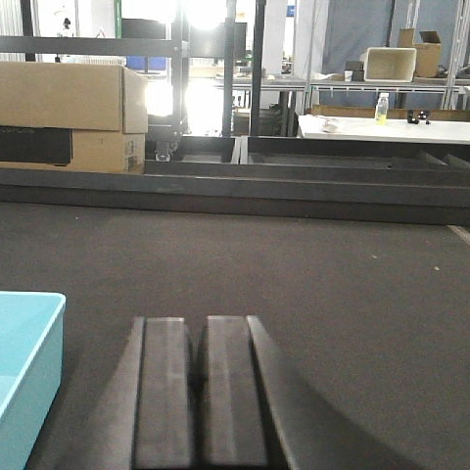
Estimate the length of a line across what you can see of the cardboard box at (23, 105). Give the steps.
True size ~ 21.6 cm
Edges: (21, 167), (25, 62)
Size in the image = sqrt((25 - 21)**2 + (167 - 62)**2) = 105 px
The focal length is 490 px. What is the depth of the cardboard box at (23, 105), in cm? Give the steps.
Distance from the camera = focal length * true size / size in the image = 490 * 21.6 / 105 = 100.8 cm
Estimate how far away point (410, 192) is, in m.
0.945
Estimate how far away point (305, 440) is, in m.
0.072
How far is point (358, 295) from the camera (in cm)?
70.6
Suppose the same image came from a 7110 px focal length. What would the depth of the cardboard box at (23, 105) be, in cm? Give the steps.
Distance from the camera = focal length * true size / size in the image = 7110 * 21.6 / 105 = 1462.6 cm
